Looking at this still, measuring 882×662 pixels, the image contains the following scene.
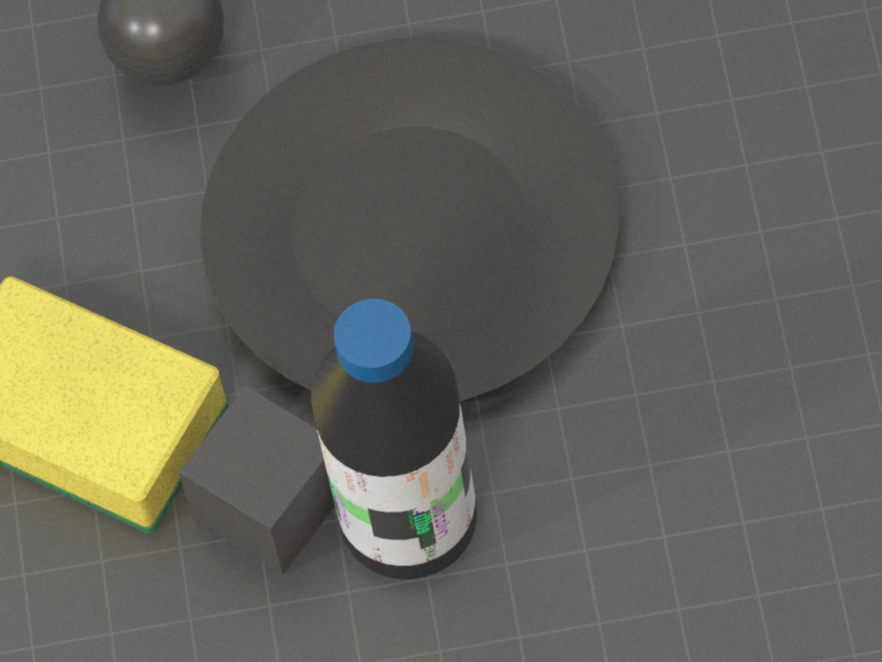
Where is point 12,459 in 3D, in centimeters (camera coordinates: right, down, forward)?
(-18.4, 5.5, 174.1)

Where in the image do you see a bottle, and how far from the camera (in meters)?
[394,444], 1.608 meters

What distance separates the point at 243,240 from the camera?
178.6cm

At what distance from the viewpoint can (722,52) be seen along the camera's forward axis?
5.983 feet

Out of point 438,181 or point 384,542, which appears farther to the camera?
point 438,181

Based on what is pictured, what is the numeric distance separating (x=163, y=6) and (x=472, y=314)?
0.194 meters

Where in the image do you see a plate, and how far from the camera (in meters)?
(412, 209), 1.795 meters

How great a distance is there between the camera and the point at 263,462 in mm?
1696

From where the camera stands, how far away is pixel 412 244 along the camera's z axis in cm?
178.7

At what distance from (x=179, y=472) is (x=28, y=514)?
3.40 inches

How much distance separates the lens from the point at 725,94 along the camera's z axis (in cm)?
181.4

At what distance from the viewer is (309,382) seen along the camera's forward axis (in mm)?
1749

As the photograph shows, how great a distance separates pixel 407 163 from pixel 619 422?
0.158m

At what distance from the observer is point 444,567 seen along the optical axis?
1.719 meters

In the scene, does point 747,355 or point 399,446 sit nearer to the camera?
point 399,446

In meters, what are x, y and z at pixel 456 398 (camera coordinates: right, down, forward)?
(0.006, 0.027, 1.621)

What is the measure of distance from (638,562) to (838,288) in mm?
155

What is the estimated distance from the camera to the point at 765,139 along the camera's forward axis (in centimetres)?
180.2

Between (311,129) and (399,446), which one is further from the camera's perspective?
(311,129)
